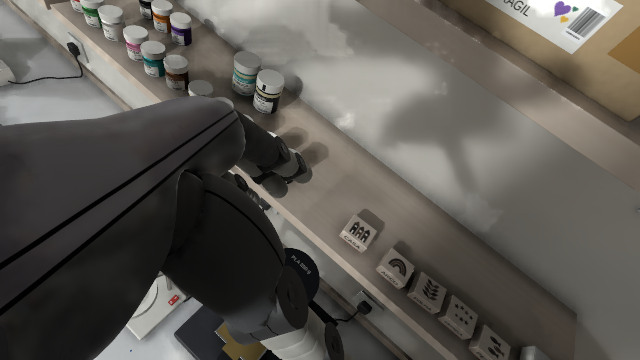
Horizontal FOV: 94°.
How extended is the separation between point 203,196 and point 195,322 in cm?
90.7

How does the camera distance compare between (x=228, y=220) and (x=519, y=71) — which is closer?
(x=228, y=220)

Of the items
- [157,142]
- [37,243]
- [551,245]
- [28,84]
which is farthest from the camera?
[28,84]

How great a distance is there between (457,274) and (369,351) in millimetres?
634

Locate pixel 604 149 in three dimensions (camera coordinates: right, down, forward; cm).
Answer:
(17.7, -1.9, 18.7)

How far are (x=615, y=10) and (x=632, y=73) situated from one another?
0.126ft

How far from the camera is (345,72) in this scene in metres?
0.525

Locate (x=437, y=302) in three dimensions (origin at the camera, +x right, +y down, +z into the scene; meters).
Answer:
(0.166, 0.173, 0.425)

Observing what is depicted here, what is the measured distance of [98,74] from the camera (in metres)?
1.204

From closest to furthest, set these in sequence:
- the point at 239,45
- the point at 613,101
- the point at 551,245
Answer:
the point at 613,101 → the point at 551,245 → the point at 239,45

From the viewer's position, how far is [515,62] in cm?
19.3

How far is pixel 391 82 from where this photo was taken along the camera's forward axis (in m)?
0.484

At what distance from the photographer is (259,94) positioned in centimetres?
53.3

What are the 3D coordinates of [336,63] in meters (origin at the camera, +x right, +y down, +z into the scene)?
(0.029, -0.204, 0.525)

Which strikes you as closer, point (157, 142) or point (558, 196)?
point (157, 142)

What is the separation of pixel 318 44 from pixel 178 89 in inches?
10.17

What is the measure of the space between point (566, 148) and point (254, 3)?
553 mm

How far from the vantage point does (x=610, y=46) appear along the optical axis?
17.6 centimetres

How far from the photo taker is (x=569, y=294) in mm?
506

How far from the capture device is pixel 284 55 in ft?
1.917

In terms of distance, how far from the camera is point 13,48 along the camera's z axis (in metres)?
1.230

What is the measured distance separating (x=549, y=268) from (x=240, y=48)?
715mm

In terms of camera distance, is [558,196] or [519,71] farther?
[558,196]
